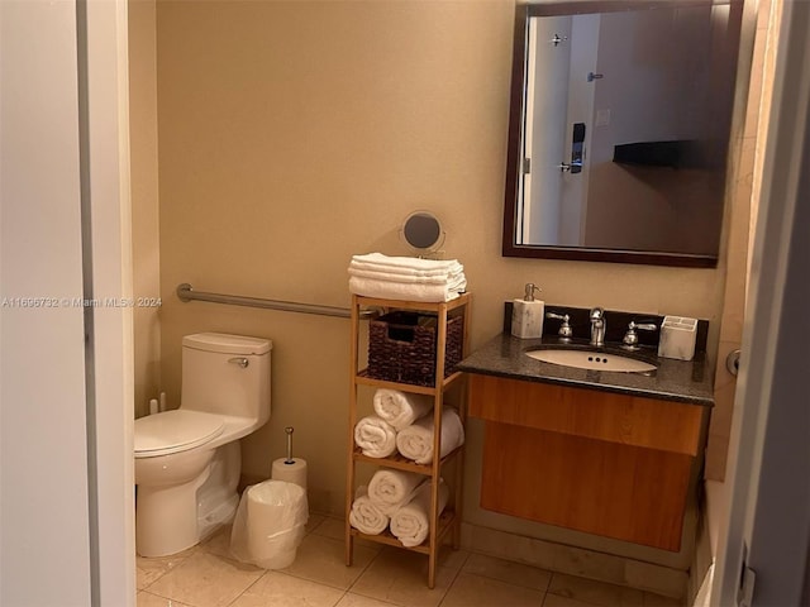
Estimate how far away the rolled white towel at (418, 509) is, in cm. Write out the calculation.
Edges: (447, 487), (396, 539)
True size ≈ 25.0 cm
Size in pixels = √((447 - 396)² + (539 - 487)²) = 73 px
Focal length ≈ 690 px
Depth = focal length · true size / size in pixels = 690 · 25.0 / 73 = 236.3 cm
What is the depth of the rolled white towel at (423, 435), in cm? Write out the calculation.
Edges: (399, 453), (461, 421)
True size ≈ 23.8 cm
Size in pixels = √((461 - 399)² + (453 - 421)²) = 70 px
Depth = focal length · true size / size in pixels = 690 · 23.8 / 70 = 234.6 cm
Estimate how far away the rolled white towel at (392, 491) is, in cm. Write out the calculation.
Edges: (414, 473), (384, 512)
True size ≈ 17.0 cm
Size in pixels = √((414 - 384)² + (512 - 473)²) = 49 px
Depth = focal length · true size / size in pixels = 690 · 17.0 / 49 = 239.4 cm
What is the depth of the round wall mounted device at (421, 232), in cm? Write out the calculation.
Edges: (422, 211), (422, 254)
True size ≈ 16.0 cm
Size in pixels = 254 - 211 = 43 px
Depth = focal length · true size / size in pixels = 690 · 16.0 / 43 = 256.7 cm
